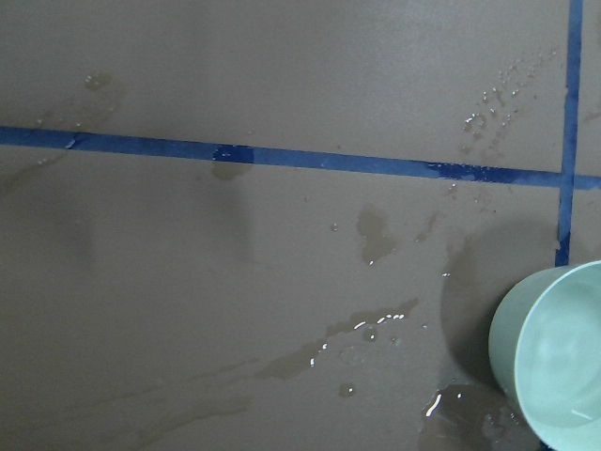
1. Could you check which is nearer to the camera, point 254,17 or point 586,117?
point 254,17
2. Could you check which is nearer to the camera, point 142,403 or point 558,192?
point 142,403
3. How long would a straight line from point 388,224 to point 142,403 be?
approximately 0.181 m
